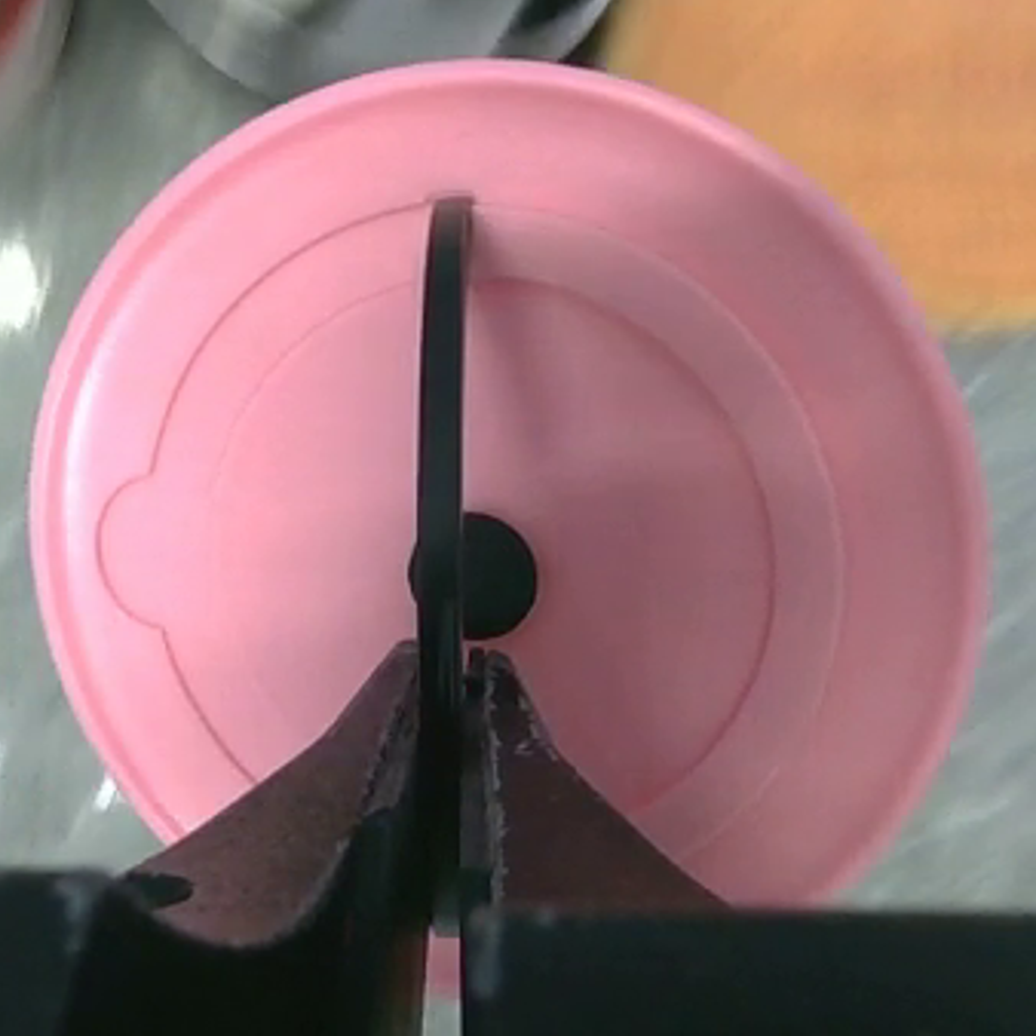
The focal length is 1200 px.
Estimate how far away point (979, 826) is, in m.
0.384
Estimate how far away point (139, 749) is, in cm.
15.4
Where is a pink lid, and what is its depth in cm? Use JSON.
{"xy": [724, 436], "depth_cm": 14.4}
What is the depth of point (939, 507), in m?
0.138
